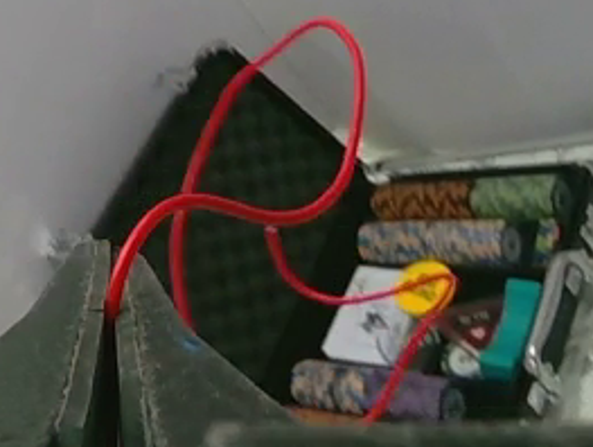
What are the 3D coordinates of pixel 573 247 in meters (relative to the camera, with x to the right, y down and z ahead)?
(0.197, 0.016, 0.695)

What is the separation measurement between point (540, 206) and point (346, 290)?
0.179m

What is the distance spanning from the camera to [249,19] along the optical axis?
89.3 cm

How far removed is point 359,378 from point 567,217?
19.7cm

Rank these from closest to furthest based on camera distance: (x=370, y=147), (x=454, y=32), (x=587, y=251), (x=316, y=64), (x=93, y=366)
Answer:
(x=93, y=366), (x=587, y=251), (x=454, y=32), (x=316, y=64), (x=370, y=147)

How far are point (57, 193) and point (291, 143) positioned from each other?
0.236 metres

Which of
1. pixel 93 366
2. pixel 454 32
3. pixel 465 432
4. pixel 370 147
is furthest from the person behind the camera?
pixel 370 147

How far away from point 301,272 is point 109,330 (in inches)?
28.10

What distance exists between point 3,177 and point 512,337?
0.394 metres

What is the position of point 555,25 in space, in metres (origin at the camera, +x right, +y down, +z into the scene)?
(0.211, -0.165, 0.775)

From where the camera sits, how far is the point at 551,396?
2.113ft

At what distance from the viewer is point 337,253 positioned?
2.727 ft

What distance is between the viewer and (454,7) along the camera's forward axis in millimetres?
798

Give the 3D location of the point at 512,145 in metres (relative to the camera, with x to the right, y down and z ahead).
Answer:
(0.204, -0.077, 0.904)

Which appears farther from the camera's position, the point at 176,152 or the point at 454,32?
the point at 454,32

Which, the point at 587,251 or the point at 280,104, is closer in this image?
the point at 587,251

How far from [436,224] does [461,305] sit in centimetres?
7.7

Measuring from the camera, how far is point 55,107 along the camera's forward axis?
70.4 centimetres

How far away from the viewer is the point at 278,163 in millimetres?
822

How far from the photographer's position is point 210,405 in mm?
83

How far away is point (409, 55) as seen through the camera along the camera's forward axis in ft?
2.846

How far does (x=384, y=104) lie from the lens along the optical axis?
3.080ft
